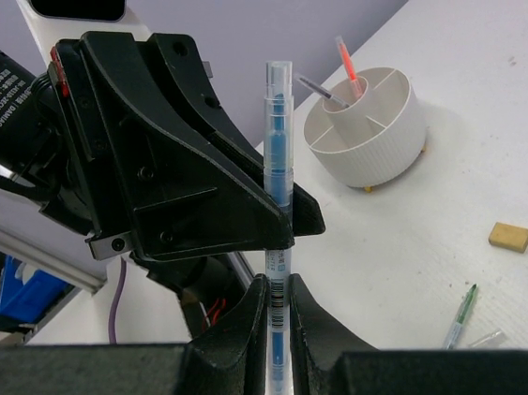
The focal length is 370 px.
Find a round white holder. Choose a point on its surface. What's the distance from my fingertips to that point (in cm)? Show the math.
Where the fingertips would meet: at (278, 274), depth ≈ 14.9 cm
Round white holder: at (342, 140), depth ≈ 48.8 cm
Forward = object depth - fingertip depth = 48.8 - 14.9 = 33.9 cm
Right of the fingertips ≈ 8.1 cm
Down from the fingertips ≈ -13.7 cm
Straight-line distance = √(forward² + right² + down²) = √(33.9² + 8.1² + (-13.7)²) = 37.5 cm
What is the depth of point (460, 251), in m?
0.395
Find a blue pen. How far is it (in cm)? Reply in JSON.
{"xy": [279, 98], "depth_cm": 11.0}
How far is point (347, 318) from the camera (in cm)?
9.5
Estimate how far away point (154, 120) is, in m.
0.138
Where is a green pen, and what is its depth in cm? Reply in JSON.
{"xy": [467, 304], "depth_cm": 35.7}
